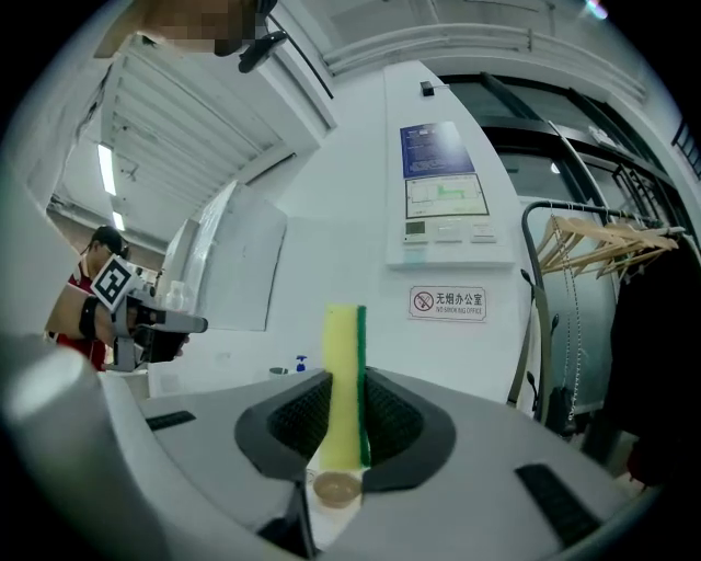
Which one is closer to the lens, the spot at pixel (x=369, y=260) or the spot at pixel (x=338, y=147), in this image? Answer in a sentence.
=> The spot at pixel (x=369, y=260) is nearer.
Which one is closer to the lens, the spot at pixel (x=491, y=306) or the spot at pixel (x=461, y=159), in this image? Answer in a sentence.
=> The spot at pixel (x=491, y=306) is nearer.
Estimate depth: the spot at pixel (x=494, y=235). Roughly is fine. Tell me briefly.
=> Estimated at 432 millimeters.
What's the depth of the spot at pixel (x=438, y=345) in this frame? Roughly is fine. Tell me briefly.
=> Roughly 473 millimeters from the viewpoint.
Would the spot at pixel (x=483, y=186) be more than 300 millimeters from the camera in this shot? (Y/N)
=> Y.
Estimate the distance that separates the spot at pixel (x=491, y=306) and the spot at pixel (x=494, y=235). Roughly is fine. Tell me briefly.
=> Looks like 233 millimeters.
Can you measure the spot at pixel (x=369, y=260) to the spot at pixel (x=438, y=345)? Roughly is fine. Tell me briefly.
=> Straight line: 398 millimeters.
